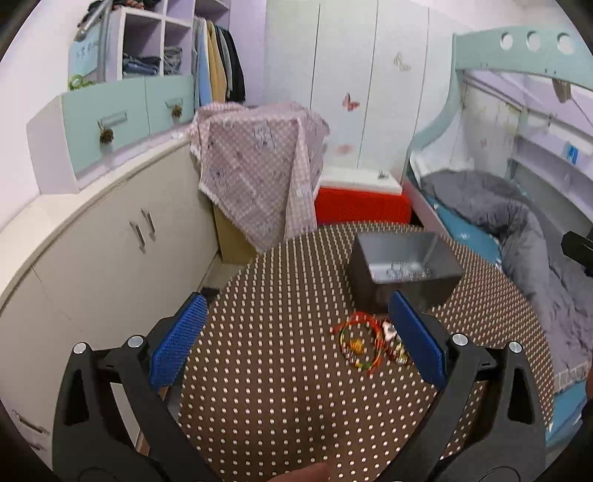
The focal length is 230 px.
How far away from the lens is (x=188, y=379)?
0.180 meters

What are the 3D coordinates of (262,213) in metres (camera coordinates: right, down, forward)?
(-0.161, -0.075, 1.029)

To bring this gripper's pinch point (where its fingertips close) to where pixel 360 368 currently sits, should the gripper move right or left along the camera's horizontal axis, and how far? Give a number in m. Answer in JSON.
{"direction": "right", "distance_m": 0.067}

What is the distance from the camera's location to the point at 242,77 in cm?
116.9

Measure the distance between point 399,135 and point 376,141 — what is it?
7.35 inches

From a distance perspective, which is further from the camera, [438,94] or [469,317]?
[438,94]

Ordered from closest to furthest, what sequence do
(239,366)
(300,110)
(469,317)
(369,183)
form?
(239,366) < (469,317) < (300,110) < (369,183)

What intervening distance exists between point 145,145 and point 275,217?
0.634 metres

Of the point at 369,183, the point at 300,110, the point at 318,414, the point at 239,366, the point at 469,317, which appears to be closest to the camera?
the point at 318,414

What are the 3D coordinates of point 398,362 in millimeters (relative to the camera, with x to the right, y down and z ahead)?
(113, 149, 207)

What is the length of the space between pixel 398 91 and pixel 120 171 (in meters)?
1.643

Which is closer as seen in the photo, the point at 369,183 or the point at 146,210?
the point at 146,210

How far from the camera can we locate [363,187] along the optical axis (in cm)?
140.4

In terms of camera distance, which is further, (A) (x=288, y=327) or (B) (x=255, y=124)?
(B) (x=255, y=124)

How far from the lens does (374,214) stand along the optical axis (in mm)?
1449

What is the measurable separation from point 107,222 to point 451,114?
6.647 ft

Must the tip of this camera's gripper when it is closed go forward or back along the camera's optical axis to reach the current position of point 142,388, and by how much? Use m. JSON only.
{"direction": "back", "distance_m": 0.089}

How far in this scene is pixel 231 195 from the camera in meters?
1.015

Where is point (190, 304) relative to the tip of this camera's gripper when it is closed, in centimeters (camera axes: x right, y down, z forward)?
(-4.9, -0.1, -3.8)

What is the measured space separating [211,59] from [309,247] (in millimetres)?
1095

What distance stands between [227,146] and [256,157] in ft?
0.451

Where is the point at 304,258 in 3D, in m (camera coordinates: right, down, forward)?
(0.010, 0.044, 0.350)

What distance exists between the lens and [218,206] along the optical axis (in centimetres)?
105.6

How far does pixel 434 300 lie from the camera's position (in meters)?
0.258

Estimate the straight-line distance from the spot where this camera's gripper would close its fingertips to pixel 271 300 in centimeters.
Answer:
16.5

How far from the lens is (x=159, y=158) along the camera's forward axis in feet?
2.117

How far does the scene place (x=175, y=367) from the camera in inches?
2.66
